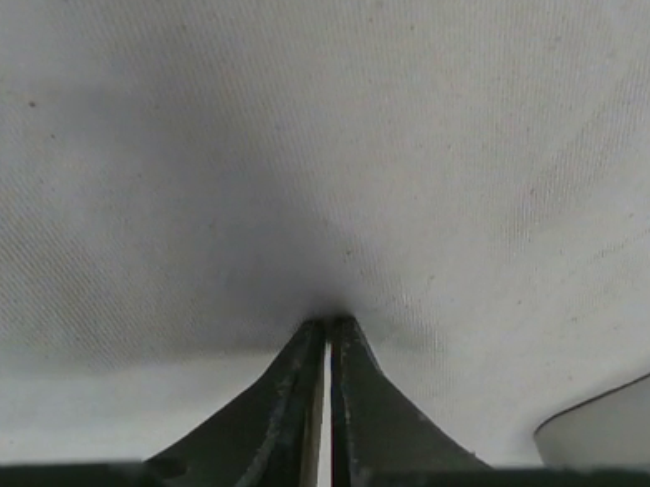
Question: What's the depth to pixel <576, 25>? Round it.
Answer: 10 centimeters

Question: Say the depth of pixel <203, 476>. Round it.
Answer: 7 centimeters

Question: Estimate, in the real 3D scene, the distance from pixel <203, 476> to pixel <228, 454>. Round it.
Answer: 1 centimeter

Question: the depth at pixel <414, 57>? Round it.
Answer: 10 centimeters

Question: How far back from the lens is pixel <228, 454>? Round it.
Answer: 8 centimeters

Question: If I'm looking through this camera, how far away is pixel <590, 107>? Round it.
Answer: 11 centimeters

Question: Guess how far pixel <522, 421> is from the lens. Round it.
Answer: 20 centimeters

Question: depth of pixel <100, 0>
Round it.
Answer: 8 centimeters

